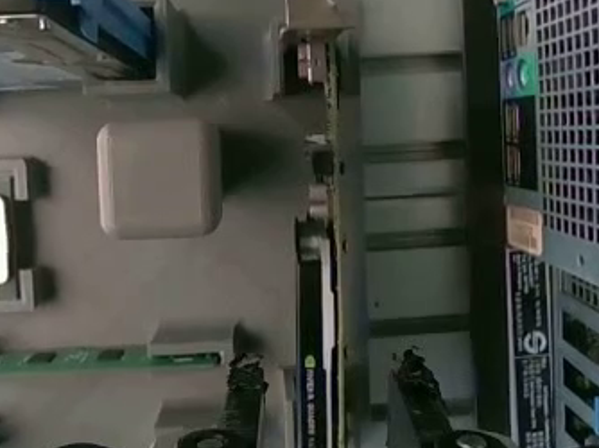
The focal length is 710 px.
How far into the scene is the surface at (312, 156), counting from the camera?
Options: 5.7 cm | 24.3 cm | 50.3 cm | 11.7 cm
24.3 cm

What's the camera depth reading for the surface at (291, 384)?
Options: 30.5 cm | 14.1 cm
30.5 cm

Work out how far the surface at (291, 384) is from the surface at (329, 65).
Options: 6.9 cm | 14.2 cm
14.2 cm

Which object lies further away from the lens, the surface at (110, 36) or the surface at (217, 214)?
Options: the surface at (217, 214) | the surface at (110, 36)
the surface at (110, 36)

The surface at (589, 391) and the surface at (585, 45): which of them is farther from the lens?
Options: the surface at (585, 45) | the surface at (589, 391)
the surface at (589, 391)

